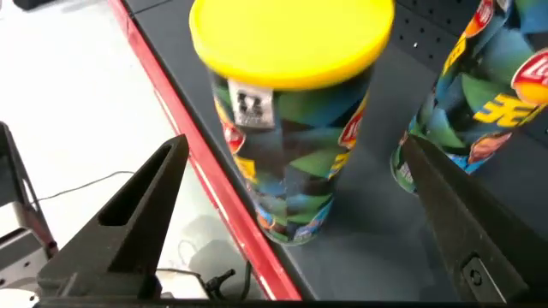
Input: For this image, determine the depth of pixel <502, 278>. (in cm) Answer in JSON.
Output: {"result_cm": 6.7}
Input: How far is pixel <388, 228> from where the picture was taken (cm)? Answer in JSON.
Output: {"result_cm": 24.7}
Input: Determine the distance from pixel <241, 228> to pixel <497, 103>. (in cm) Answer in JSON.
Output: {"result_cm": 22.2}
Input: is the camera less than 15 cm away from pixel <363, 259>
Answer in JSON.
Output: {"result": false}
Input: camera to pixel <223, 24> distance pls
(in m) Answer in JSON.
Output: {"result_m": 0.095}
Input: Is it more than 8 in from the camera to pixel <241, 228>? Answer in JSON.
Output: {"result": true}
